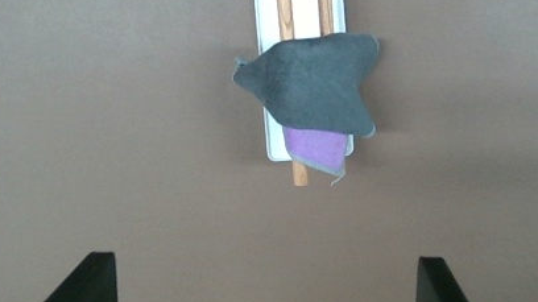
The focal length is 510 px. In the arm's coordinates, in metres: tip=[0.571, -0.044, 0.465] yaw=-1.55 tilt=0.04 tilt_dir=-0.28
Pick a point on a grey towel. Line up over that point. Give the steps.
Grey towel: at (306, 79)
Going straight down, the gripper lands at: (287, 137)
Error right in the image ≈ 0.020 m
Error up in the image ≈ 0.058 m
Image right, in the arm's axes = (cos(yaw), sin(yaw)) = (cos(-1.55), sin(-1.55)) = (0.021, -1.000)
Image up, in the arm's axes = (-sin(yaw), cos(yaw)) = (1.000, 0.021)
Move = error right × image right + error up × image up = 0.020 × (0.021, -1.000) + 0.058 × (1.000, 0.021) = (0.058, -0.019) m
Target = tip + move = (0.571, -0.044) + (0.058, -0.019) = (0.629, -0.063) m
Length of the move = √(0.058² + (-0.019)²) = 0.061 m
Already lined up (within 0.02 m)? 0.061 ≥ 0.02, so no
